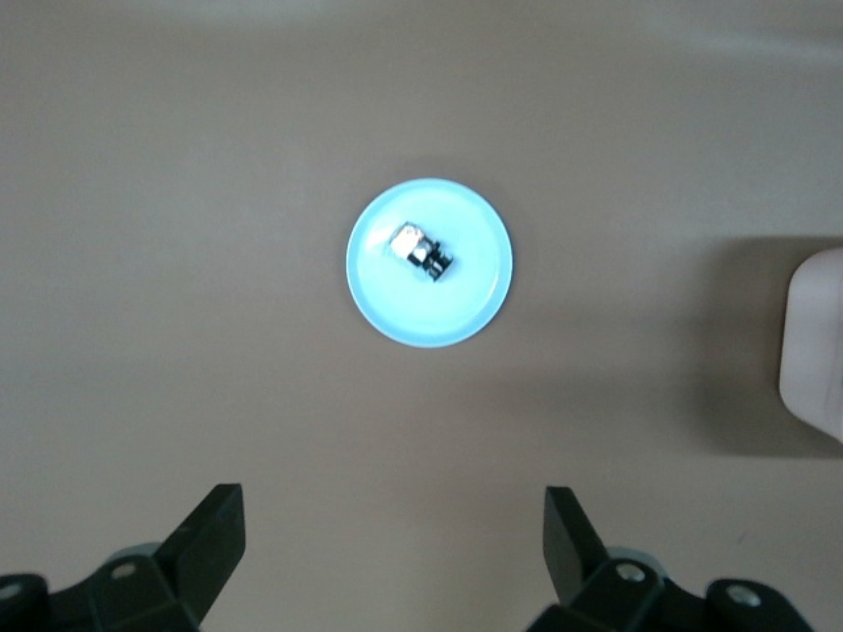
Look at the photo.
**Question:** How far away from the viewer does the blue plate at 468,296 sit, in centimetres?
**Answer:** 58.5

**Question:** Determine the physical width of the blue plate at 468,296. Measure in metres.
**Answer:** 0.187

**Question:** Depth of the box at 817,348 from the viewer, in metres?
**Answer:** 0.506

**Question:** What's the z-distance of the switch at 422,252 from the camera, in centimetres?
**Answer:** 56.8

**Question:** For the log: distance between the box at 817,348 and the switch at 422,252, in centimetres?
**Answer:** 41.4

